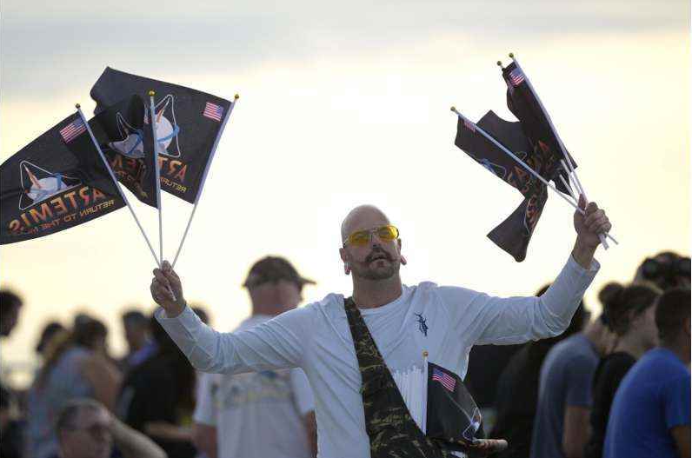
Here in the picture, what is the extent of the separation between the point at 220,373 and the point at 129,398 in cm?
836

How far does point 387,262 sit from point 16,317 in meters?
8.95

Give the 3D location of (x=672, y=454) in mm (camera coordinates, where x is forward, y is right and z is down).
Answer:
(15024, 1659, 1145)

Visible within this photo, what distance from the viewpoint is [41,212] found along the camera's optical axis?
538 inches

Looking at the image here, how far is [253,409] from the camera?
16.3 meters

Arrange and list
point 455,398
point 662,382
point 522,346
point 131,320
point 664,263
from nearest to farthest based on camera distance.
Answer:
point 455,398
point 662,382
point 664,263
point 522,346
point 131,320

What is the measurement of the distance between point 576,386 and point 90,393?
682 cm

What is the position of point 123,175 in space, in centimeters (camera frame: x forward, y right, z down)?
(1387, -104, -25)

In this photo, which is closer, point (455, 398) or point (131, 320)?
point (455, 398)

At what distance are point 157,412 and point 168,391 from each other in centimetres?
22

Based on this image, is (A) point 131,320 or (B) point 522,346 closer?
(B) point 522,346

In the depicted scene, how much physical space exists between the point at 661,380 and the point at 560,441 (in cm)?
301

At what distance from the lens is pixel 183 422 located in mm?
21359

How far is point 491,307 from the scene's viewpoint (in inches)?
505

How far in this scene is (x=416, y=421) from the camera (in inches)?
483

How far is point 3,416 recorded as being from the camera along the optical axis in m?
19.9

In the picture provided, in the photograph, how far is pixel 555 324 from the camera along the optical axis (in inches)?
496

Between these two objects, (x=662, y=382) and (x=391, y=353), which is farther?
(x=662, y=382)

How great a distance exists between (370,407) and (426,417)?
9.6 inches

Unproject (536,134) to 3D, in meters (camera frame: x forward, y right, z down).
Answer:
(13.63, 0.88, -0.44)

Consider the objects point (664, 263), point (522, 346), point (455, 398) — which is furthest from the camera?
point (522, 346)

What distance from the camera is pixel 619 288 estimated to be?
17.4m

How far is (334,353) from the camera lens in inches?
496
